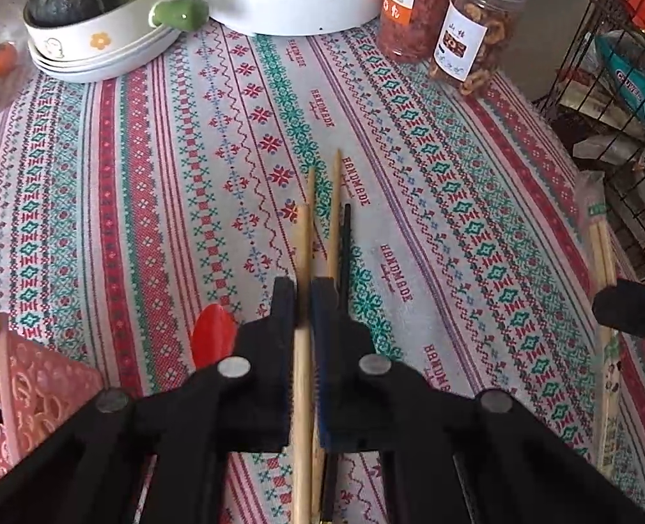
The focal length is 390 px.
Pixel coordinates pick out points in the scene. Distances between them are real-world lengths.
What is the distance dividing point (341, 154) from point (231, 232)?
0.096m

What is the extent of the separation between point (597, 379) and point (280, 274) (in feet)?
0.750

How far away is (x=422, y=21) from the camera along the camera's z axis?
27.3cm

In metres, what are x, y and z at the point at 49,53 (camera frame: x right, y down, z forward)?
(-0.229, -0.163, 0.234)

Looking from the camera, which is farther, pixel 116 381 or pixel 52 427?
pixel 116 381

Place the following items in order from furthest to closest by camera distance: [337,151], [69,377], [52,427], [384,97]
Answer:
[384,97], [337,151], [69,377], [52,427]

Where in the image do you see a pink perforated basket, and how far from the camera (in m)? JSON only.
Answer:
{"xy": [32, 388], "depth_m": 0.125}

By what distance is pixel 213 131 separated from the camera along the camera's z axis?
272 mm

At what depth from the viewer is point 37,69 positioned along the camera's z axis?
11.29 inches

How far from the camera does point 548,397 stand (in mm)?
212

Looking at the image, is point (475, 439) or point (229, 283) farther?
point (229, 283)

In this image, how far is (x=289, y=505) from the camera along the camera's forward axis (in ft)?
0.608

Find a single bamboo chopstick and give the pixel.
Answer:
(301, 401)

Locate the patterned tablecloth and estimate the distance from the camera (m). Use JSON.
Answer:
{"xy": [167, 184], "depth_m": 0.253}

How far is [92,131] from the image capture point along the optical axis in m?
0.263

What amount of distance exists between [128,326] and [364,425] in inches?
7.32

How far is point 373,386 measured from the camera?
0.269ft

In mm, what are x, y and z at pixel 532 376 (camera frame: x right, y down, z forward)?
(132, 78, 218)

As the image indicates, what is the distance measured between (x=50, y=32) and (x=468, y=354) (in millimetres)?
376

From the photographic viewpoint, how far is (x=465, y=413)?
7.6 centimetres
